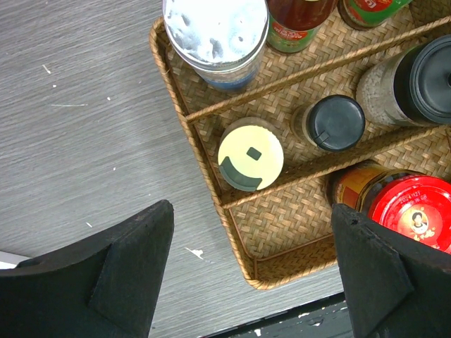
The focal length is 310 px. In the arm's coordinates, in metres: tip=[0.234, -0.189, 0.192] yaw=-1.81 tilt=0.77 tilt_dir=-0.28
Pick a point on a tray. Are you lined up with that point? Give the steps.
Tray: pixel (275, 217)
Where the gripper would land if lowered straight down: (248, 185)
Gap right in the picture ≈ 0.032 m
Gap up in the picture ≈ -0.053 m
Picture right, in the arm's axes = (cos(yaw), sin(yaw)) = (cos(-1.81), sin(-1.81)) = (-0.237, -0.972)
Picture up, in the arm's axes = (-sin(yaw), cos(yaw)) = (0.972, -0.237)
Move = gap right × picture right + gap up × picture up = 0.032 × (-0.237, -0.972) + (-0.053) × (0.972, -0.237) = (-0.059, -0.019) m
New position = tip + move = (0.234, -0.189) + (-0.059, -0.019) = (0.175, -0.208) m
Length of the move = √((-0.059)² + (-0.019)²) = 0.062 m
Lined up (within 0.02 m)? 0.062 ≥ 0.02, so no
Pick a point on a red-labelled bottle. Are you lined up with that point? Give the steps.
Red-labelled bottle: pixel (299, 17)
Where the gripper would land if lowered straight down: (248, 185)
Gap right in the picture ≈ 0.034 m
Gap up in the picture ≈ 0.116 m
Picture right, in the arm's axes = (cos(yaw), sin(yaw)) = (cos(-1.81), sin(-1.81)) = (-0.237, -0.972)
Picture up, in the arm's axes = (-sin(yaw), cos(yaw)) = (0.972, -0.237)
Move = gap right × picture right + gap up × picture up = 0.034 × (-0.237, -0.972) + 0.116 × (0.972, -0.237) = (0.105, -0.061) m
New position = tip + move = (0.234, -0.189) + (0.105, -0.061) = (0.339, -0.250) m
Length of the move = √(0.105² + (-0.061)²) = 0.121 m
Lined up (within 0.02 m)? 0.121 ≥ 0.02, so no
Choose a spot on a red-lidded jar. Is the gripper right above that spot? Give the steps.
Red-lidded jar: pixel (404, 198)
Where the gripper would land if lowered straight down: (248, 185)
Gap right in the picture ≈ 0.099 m
Gap up in the picture ≈ -0.005 m
Picture right, in the arm's axes = (cos(yaw), sin(yaw)) = (cos(-1.81), sin(-1.81)) = (-0.237, -0.972)
Picture up, in the arm's axes = (-sin(yaw), cos(yaw)) = (0.972, -0.237)
Move = gap right × picture right + gap up × picture up = 0.099 × (-0.237, -0.972) + (-0.005) × (0.972, -0.237) = (-0.028, -0.095) m
New position = tip + move = (0.234, -0.189) + (-0.028, -0.095) = (0.206, -0.284) m
Length of the move = √((-0.028)² + (-0.095)²) = 0.099 m
Lined up (within 0.02 m)? 0.099 ≥ 0.02, so no
